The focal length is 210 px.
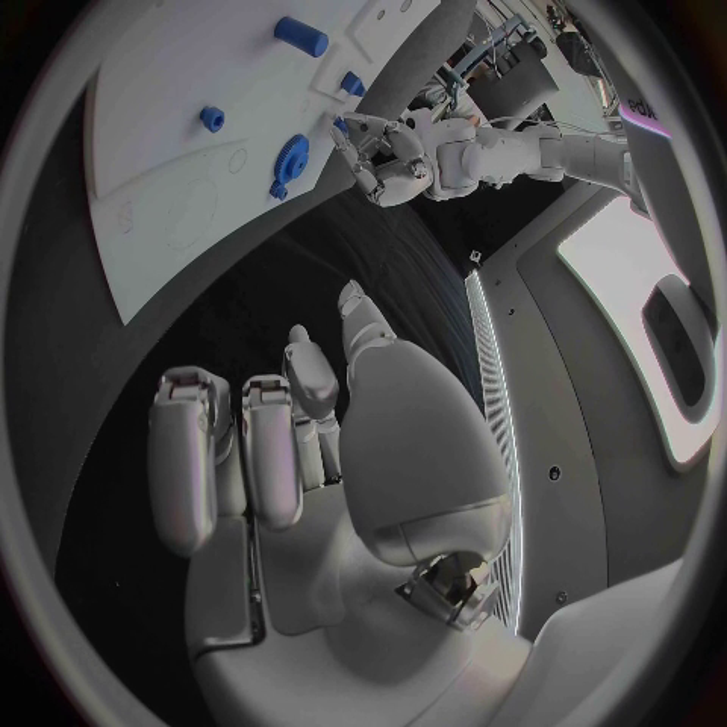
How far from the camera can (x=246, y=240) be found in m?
0.315

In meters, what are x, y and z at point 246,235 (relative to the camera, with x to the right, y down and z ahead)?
(-0.202, -0.184, 0.308)

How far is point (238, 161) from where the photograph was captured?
0.151 m

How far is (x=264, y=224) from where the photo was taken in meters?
0.345

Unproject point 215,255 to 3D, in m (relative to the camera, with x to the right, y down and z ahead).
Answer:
(-0.217, -0.131, 0.250)

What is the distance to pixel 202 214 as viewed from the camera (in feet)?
0.506

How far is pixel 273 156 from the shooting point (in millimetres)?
196

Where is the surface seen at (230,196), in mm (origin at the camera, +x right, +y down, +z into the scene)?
(-148, -155, 180)

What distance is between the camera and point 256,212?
0.260m

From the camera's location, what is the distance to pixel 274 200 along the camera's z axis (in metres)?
0.286

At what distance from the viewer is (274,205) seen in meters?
0.296

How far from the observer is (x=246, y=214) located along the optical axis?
0.235m
